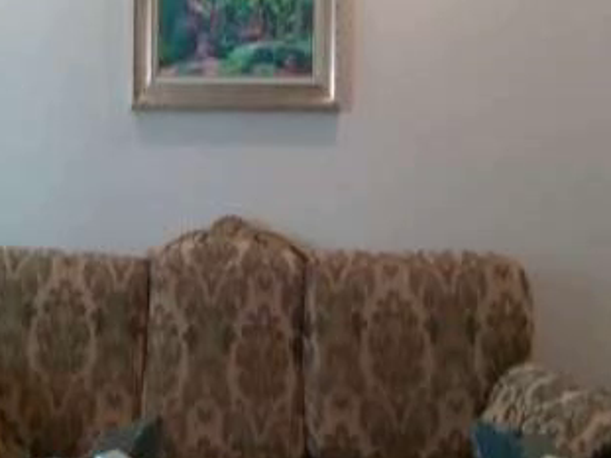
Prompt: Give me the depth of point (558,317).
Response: 2.425 metres

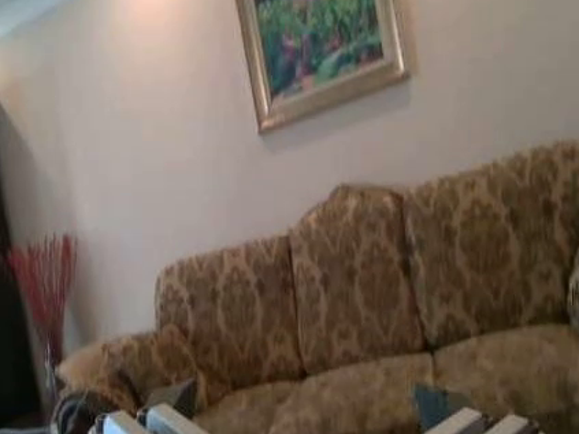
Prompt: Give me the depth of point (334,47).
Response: 2.271 metres

